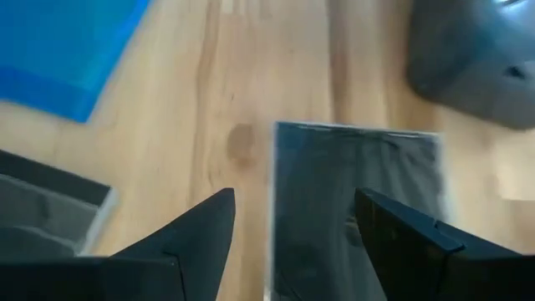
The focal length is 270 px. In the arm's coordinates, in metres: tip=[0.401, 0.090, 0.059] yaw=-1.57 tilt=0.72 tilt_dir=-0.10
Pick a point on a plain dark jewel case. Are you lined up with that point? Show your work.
Plain dark jewel case: at (318, 201)
Where the gripper would land if lowered straight down: (280, 216)
Error right in the picture ≈ 0.024 m
Error up in the picture ≈ 0.010 m
Picture right, in the arm's axes = (cos(yaw), sin(yaw)) = (cos(-1.57), sin(-1.57)) = (0.001, -1.000)
Picture up, in the arm's axes = (-sin(yaw), cos(yaw)) = (1.000, 0.001)
Move = error right × picture right + error up × picture up = 0.024 × (0.001, -1.000) + 0.010 × (1.000, 0.001) = (0.010, -0.024) m
Target = tip + move = (0.401, 0.090) + (0.010, -0.024) = (0.411, 0.066) m
Distance to move = √(0.010² + (-0.024)²) = 0.026 m
Lined up (within 0.02 m)? 0.026 ≥ 0.02, so no
